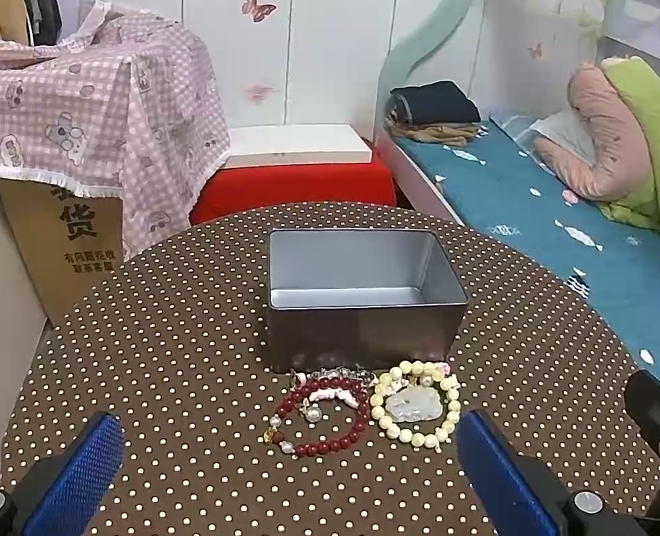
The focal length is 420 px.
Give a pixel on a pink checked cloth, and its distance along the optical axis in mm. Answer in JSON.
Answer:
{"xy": [96, 129], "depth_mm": 763}

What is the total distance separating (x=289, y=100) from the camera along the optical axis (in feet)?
5.27

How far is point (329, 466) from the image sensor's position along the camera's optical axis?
0.26 meters

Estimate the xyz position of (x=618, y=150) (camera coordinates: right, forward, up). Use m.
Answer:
(0.999, 1.153, 0.419)

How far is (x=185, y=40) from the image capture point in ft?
3.69

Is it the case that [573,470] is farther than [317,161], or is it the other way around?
[317,161]

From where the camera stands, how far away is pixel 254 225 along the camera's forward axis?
0.47 m

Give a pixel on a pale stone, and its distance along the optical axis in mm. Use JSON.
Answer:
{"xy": [418, 407], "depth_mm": 290}

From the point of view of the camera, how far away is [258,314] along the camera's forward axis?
14.20 inches

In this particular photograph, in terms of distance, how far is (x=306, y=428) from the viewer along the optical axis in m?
0.28

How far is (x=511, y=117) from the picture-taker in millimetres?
1742

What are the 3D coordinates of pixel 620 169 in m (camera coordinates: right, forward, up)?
(1.001, 1.157, 0.353)

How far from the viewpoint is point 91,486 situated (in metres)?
0.08

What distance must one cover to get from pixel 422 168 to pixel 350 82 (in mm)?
535

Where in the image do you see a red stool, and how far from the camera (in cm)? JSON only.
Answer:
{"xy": [292, 187], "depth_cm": 143.8}

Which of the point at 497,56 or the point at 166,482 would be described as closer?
the point at 166,482

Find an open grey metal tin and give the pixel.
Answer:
(363,295)

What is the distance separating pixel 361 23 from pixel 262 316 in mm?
1502

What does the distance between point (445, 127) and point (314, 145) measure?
0.50 metres

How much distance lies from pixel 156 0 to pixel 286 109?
0.70 meters

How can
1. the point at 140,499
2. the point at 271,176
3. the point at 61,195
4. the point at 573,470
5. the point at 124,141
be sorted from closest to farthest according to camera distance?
the point at 140,499 → the point at 573,470 → the point at 124,141 → the point at 61,195 → the point at 271,176

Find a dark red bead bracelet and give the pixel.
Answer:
[326, 420]
